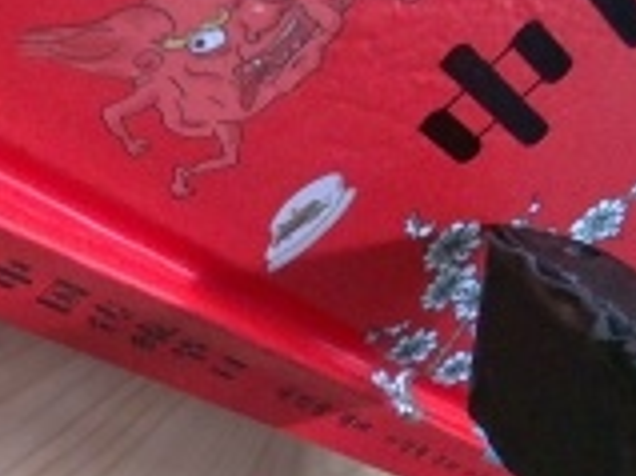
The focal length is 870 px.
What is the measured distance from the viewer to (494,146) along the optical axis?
0.122 m

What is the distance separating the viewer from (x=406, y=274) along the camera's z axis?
0.126 metres

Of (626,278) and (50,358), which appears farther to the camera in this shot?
(50,358)

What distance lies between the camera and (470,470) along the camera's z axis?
0.151 m

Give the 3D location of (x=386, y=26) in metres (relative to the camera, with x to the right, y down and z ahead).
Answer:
(0.007, -0.024, 0.105)

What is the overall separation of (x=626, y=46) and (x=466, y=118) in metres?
0.021

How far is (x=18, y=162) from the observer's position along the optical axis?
0.293 ft

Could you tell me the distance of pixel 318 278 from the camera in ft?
0.410

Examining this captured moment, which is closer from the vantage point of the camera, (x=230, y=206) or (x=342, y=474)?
(x=230, y=206)

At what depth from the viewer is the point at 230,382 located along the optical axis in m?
0.123

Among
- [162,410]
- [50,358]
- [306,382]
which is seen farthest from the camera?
[162,410]

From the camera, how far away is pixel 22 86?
0.088 metres

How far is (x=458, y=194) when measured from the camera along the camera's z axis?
0.114 meters

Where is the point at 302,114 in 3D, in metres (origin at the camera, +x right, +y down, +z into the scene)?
(-0.002, -0.015, 0.108)

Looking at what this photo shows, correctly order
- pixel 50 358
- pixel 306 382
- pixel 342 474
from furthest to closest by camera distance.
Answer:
pixel 342 474 → pixel 50 358 → pixel 306 382

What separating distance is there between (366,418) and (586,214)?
0.044 m

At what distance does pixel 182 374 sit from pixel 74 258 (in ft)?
0.090

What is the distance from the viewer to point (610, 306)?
9.1 centimetres

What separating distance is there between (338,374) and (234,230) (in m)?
0.029

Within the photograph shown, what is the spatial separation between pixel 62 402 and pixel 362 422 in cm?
7.7

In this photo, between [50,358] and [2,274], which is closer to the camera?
[2,274]

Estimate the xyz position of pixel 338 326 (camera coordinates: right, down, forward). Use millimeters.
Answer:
(2, 13, 132)
